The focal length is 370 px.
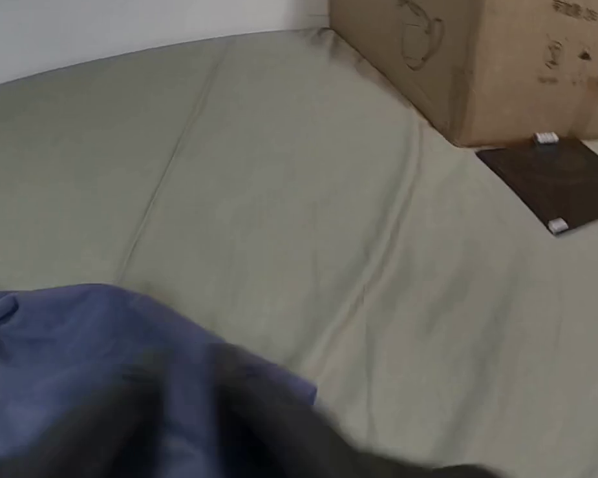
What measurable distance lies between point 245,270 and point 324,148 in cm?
21.6

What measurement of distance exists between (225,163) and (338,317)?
24.0cm

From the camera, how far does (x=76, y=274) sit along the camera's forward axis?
0.998ft

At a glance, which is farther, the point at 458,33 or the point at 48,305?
the point at 458,33

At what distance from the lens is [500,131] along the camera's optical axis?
487 millimetres

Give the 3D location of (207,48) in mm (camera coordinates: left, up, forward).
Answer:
(194, 449, 767)

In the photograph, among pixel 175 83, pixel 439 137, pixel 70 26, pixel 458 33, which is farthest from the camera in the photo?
pixel 70 26

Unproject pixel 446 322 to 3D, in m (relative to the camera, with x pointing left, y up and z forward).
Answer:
(-0.127, -0.070, 0.300)

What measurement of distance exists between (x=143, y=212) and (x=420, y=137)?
14.92 inches

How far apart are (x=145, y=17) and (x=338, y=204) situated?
752 millimetres

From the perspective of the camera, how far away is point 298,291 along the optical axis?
314 mm

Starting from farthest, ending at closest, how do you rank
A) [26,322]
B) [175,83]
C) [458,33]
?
[175,83], [458,33], [26,322]

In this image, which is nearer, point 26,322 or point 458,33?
point 26,322

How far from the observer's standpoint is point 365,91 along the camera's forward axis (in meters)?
0.590

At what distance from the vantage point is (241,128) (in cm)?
49.4

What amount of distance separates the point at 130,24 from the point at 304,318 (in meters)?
0.864

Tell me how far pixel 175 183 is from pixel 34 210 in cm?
18.2

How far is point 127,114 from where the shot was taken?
0.532m

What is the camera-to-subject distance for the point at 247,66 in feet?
2.197

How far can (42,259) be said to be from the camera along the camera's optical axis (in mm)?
312

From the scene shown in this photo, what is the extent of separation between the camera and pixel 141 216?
1.199ft

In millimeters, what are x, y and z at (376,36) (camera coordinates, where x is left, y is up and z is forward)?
(-175, 383, 652)

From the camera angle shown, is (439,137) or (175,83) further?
(175,83)
